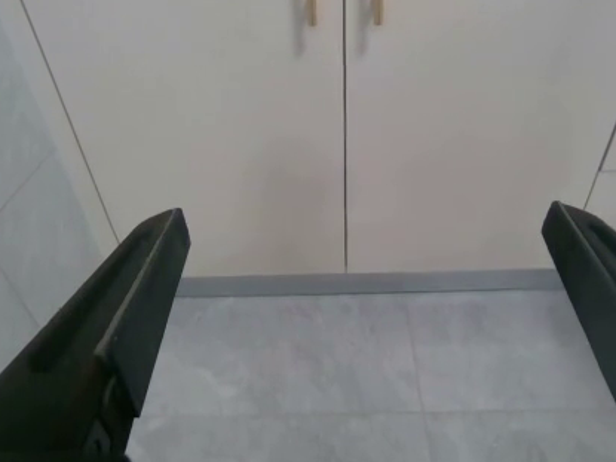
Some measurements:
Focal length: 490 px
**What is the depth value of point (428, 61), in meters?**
0.657 m

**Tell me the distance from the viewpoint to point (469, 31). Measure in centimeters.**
63.1 cm

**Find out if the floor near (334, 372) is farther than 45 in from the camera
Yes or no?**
no

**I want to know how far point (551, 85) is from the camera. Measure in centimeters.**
67.3 cm

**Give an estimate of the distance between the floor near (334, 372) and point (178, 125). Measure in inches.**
19.9 in

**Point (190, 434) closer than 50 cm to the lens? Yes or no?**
no

